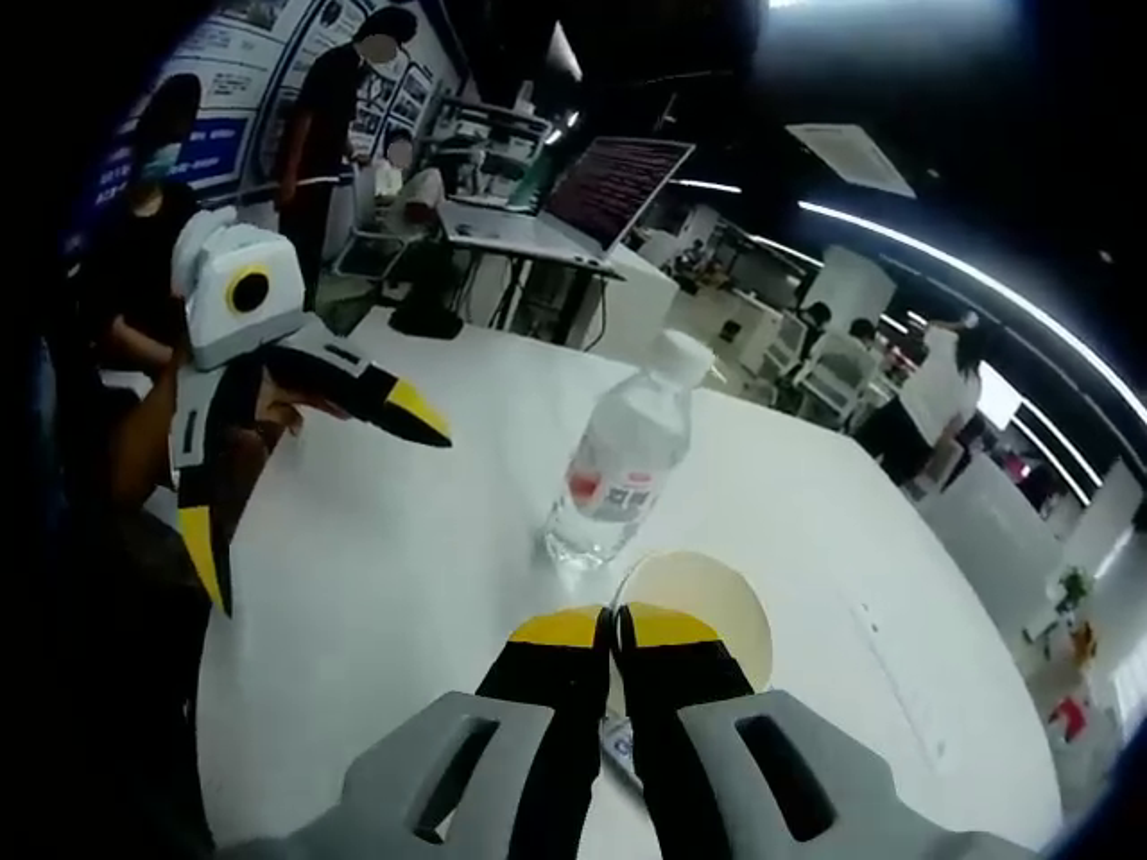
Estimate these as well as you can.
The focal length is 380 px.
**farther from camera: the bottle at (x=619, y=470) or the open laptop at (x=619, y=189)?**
open laptop

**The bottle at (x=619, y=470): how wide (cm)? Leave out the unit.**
5.5

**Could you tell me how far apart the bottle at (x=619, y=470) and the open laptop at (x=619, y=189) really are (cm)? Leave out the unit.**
54.6

